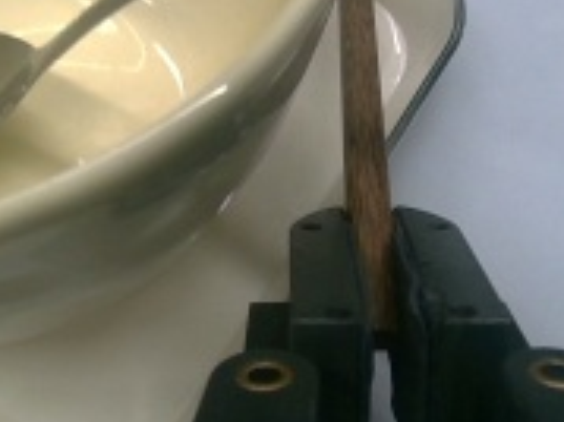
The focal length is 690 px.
- the spot at column 187, row 1 vs the spot at column 313, row 401 closest: The spot at column 313, row 401
- the spot at column 17, row 310 observed depth: 0.082 m
- the spot at column 155, row 401 compared to the spot at column 51, row 4, nearer: The spot at column 155, row 401
- lens-to-spot at column 118, row 398 distance: 0.116 m
- the spot at column 51, row 102 distance to camera: 0.135 m
- spatial distance the spot at column 51, row 4 to the spot at column 187, row 1: 0.031 m
